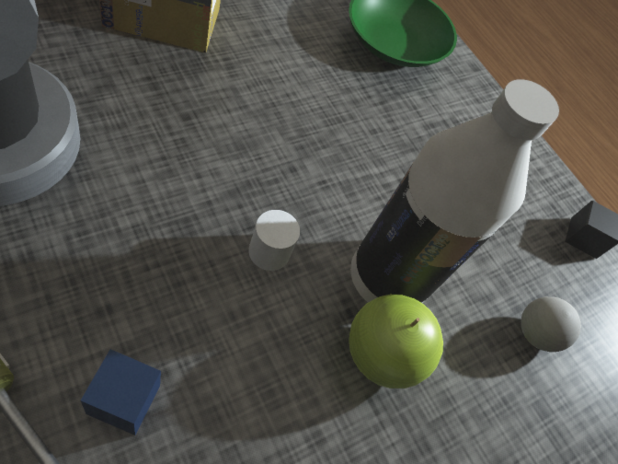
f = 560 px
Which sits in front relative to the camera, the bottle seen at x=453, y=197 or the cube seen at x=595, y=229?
the bottle
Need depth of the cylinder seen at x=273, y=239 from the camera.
409 mm
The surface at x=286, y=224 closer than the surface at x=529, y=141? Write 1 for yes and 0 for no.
0
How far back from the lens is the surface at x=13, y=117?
381 mm
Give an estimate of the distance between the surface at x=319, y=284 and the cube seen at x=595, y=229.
251 mm
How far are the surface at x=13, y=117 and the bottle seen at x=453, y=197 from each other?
297 mm
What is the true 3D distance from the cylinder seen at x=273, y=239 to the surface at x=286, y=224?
17 mm
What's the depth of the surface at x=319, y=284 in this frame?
440 mm
